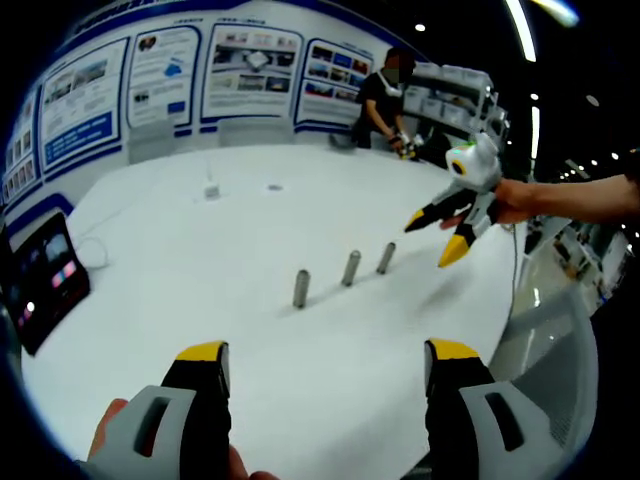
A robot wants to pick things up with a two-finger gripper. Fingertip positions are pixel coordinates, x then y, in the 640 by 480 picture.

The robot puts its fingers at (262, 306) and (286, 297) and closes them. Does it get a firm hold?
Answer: No

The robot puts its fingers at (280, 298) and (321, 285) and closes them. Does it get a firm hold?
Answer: Yes

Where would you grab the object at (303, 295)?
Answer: [[289, 295], [312, 288]]

